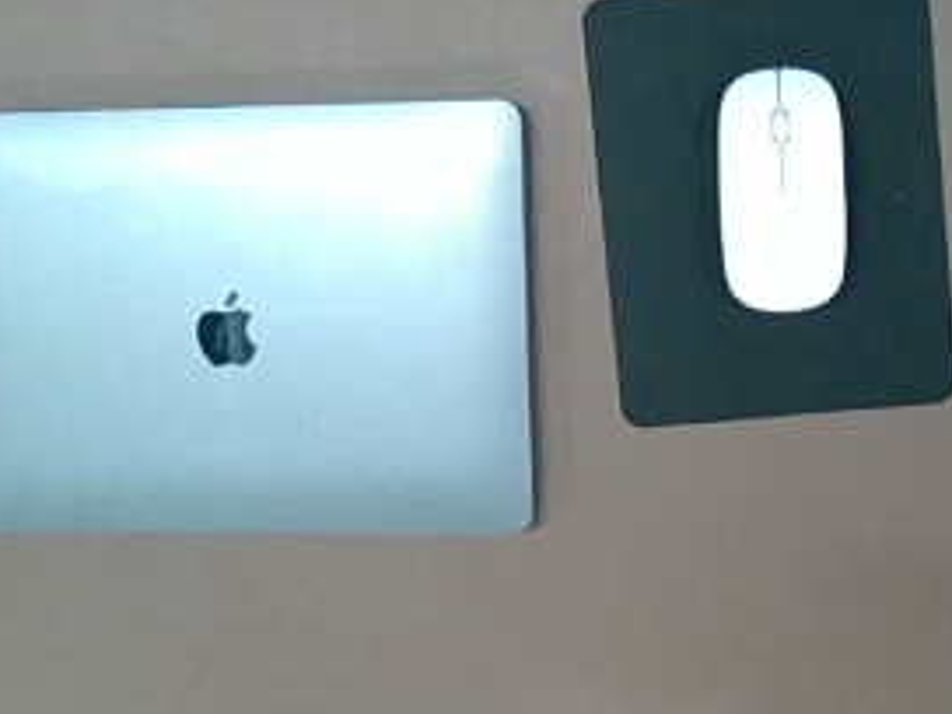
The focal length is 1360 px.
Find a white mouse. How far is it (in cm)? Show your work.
Location: (782, 176)
Edge pixels: (782, 68), (782, 313)
Apparent span = 313 - 68 = 245 px
Real span: about 11.5 cm
Depth = focal length * real span / apparent span = 1360 * 11.5 / 245 = 63.8 cm
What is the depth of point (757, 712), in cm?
68.4
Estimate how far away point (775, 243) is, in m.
0.641
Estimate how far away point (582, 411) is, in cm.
67.2
